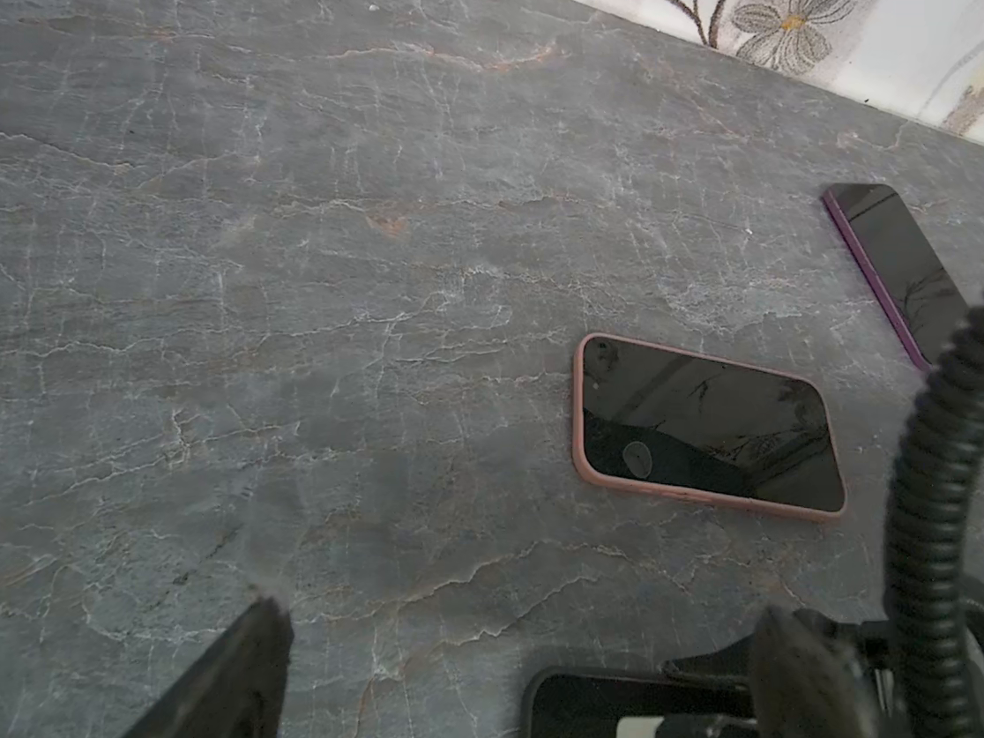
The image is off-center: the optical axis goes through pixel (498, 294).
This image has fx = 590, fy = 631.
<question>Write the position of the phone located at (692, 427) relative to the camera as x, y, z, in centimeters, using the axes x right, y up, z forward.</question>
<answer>(8.7, -6.3, 30.1)</answer>
